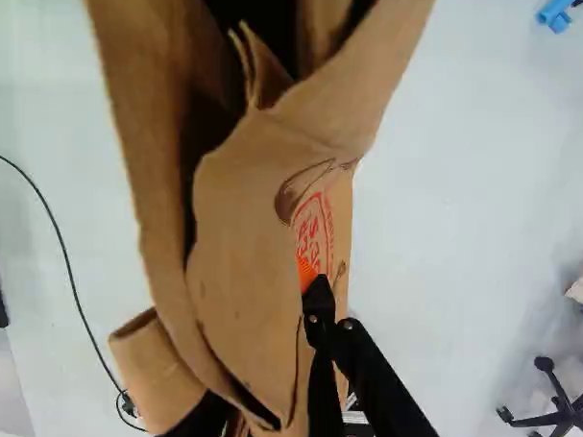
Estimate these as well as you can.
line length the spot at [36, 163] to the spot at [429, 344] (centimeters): 212.3
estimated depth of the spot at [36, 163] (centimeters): 104.7
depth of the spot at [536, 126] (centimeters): 93.8
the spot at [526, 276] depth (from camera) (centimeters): 108.0
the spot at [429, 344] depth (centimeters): 116.9
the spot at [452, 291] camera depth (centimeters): 110.7
